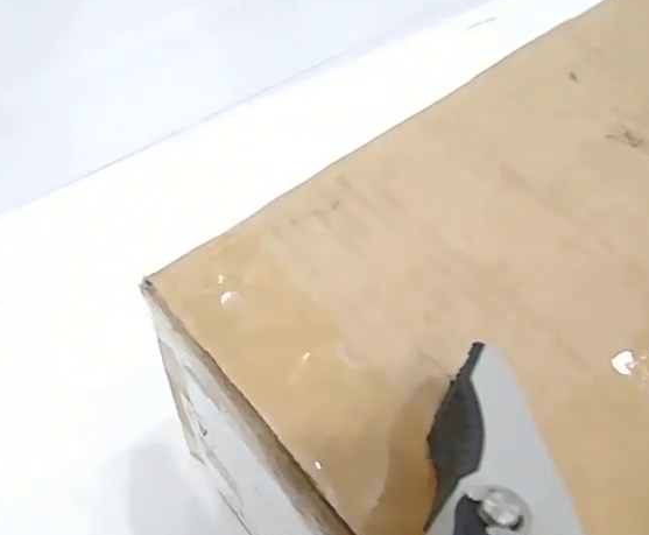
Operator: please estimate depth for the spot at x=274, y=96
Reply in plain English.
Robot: Roughly 16.5 inches.
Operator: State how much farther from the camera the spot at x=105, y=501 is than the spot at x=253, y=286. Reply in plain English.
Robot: It's 4.3 inches farther away.
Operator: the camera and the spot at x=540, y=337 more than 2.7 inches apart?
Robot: yes
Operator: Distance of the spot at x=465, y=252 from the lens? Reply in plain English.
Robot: 6.0 inches from the camera.
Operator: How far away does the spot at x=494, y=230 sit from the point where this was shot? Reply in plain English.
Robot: Around 6.1 inches.
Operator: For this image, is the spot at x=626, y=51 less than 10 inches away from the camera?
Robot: yes
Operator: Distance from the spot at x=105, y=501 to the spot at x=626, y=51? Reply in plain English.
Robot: That's roughly 10.7 inches.
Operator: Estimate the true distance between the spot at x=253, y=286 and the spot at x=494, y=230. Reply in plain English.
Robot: Somewhere around 2.5 inches.
